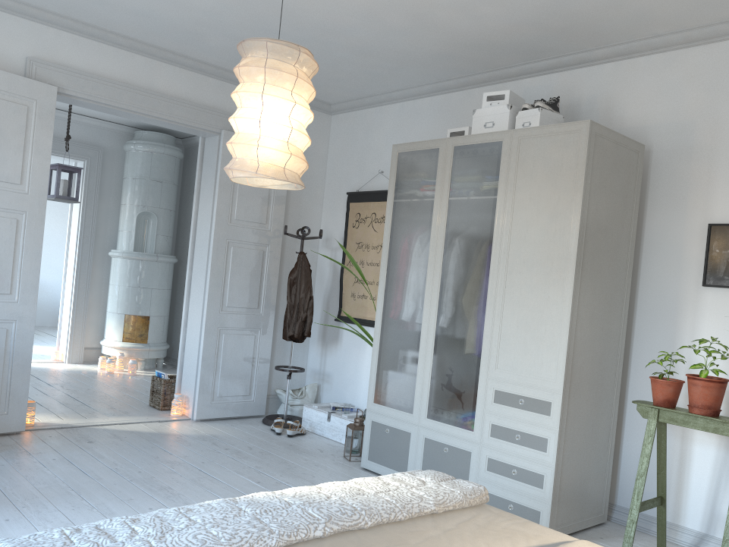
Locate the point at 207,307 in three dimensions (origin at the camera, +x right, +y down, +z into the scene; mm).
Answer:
(-1256, 273, 5364)

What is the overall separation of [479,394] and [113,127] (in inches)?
232

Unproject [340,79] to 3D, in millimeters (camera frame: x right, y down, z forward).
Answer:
(-186, -1528, 5333)

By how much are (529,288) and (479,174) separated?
3042 millimetres

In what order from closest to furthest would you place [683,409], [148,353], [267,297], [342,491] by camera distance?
[342,491]
[683,409]
[267,297]
[148,353]

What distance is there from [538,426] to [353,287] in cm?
255

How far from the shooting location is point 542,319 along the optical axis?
3557 millimetres

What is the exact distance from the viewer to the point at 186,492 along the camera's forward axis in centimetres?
365

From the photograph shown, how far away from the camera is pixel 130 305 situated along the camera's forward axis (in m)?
7.58

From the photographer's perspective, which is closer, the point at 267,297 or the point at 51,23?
the point at 51,23

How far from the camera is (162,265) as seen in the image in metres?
7.74

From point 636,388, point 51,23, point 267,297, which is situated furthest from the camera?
point 267,297

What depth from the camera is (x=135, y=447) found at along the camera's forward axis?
4.43 meters

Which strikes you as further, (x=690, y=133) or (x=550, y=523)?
(x=690, y=133)

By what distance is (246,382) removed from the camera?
18.5 ft

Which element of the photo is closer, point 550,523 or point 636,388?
point 550,523

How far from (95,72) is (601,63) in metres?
3.42

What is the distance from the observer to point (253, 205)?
561 cm

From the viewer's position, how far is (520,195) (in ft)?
12.2

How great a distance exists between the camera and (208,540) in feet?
5.03

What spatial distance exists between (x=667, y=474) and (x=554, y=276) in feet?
4.32

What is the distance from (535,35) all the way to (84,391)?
486 centimetres

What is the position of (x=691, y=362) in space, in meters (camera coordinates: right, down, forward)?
(1.79, 0.49, 3.70)
